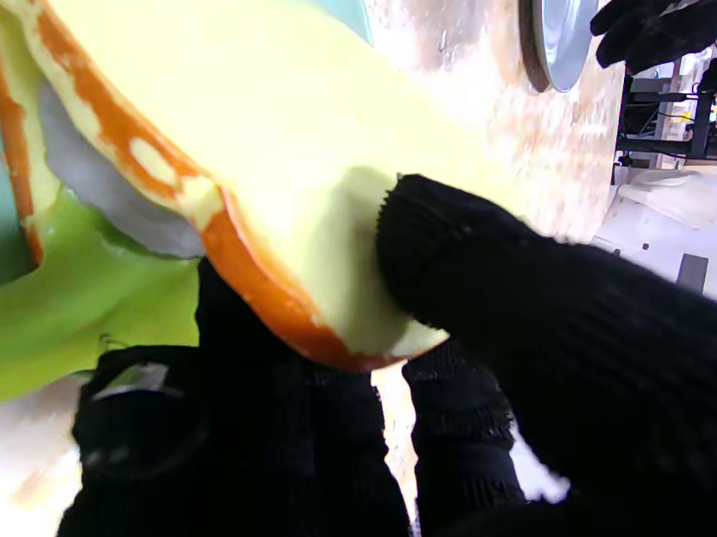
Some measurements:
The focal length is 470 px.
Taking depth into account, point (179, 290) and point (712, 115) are 132 cm apart.
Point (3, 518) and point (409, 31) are 27 cm apart.
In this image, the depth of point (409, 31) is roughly 26 cm.
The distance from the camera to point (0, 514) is 15 cm.
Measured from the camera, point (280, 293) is 8 cm away.
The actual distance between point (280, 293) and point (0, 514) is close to 14 cm.
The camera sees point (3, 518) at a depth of 15 cm.
